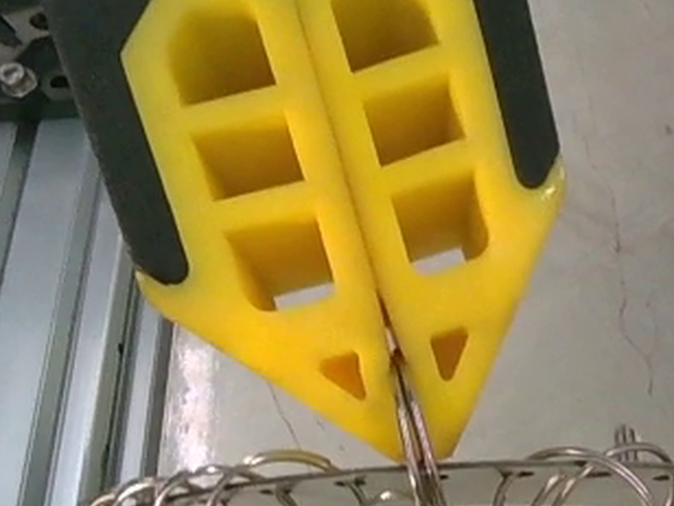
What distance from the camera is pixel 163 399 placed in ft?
0.93

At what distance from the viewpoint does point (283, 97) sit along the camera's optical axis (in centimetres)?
9.7

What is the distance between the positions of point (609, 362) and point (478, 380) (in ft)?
0.58

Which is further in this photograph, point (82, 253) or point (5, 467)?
point (82, 253)

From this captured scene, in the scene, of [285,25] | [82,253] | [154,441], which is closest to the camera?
[285,25]

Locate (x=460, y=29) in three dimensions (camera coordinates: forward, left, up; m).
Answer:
(0.098, -0.014, 0.025)

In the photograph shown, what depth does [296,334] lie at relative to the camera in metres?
0.10

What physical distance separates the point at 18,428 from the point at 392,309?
219 millimetres

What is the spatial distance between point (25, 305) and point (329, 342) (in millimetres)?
231

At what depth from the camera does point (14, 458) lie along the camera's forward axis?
28.0 centimetres

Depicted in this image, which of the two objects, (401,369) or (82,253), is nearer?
(401,369)

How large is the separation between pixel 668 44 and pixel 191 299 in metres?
0.28

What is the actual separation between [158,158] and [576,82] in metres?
0.25

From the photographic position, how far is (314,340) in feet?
0.33

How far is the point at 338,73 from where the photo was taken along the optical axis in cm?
9.7

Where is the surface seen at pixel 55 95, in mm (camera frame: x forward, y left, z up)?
(340, 105, 59)

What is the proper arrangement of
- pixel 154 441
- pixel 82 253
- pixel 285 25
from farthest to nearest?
pixel 82 253 > pixel 154 441 > pixel 285 25

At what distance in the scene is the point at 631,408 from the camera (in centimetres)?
25.6

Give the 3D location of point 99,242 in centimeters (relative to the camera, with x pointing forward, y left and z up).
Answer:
(31.6, 8.2, 0.4)

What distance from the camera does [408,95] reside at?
9.9cm

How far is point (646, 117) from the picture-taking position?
0.31 m

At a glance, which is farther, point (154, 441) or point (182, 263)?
point (154, 441)

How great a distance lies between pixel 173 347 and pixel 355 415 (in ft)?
0.64
